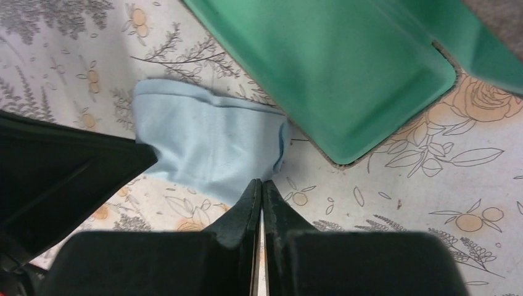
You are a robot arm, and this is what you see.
In real life, the light blue cloth at 218,139 is about 10.2cm long.
